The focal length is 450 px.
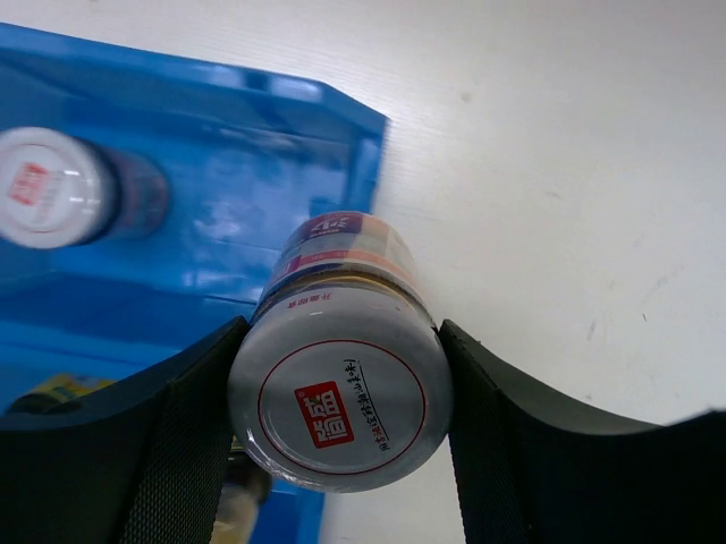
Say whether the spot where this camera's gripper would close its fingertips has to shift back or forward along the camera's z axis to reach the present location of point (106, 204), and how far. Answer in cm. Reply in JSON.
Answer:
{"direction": "forward", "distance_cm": 8.4}

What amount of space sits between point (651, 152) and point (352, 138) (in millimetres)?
225

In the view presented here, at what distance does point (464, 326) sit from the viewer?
1.127ft

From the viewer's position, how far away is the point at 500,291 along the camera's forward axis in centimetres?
34.0

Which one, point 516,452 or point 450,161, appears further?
point 450,161

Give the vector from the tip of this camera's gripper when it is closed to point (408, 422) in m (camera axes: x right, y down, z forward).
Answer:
(0.018, 0.021, -0.033)

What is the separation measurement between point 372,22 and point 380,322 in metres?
0.275

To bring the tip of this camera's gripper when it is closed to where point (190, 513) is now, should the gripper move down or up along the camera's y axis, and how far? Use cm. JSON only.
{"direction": "down", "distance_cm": 3.4}

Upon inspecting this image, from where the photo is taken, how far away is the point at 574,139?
0.323 metres

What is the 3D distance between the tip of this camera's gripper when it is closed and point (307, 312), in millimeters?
44

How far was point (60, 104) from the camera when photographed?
0.300 metres

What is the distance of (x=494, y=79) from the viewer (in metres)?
0.315

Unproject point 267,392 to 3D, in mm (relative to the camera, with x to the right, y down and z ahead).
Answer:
(-24, 29, 112)

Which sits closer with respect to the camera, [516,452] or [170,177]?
[516,452]

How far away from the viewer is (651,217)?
0.334m

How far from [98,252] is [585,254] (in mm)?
366

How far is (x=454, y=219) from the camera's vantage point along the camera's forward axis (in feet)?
1.082

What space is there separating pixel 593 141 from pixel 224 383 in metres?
0.320

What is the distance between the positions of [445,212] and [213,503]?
262 millimetres

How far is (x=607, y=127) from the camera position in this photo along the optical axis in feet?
1.058

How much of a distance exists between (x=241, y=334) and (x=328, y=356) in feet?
0.116

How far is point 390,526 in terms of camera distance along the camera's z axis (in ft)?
1.215

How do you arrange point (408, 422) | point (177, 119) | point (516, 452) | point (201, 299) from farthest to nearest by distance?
point (201, 299)
point (177, 119)
point (408, 422)
point (516, 452)

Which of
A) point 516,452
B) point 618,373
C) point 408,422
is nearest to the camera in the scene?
point 516,452

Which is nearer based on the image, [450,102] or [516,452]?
[516,452]

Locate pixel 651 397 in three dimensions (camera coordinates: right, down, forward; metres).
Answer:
(0.234, 0.096, 0.357)

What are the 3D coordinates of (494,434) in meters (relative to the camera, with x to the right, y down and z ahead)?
(0.025, 0.030, 0.085)
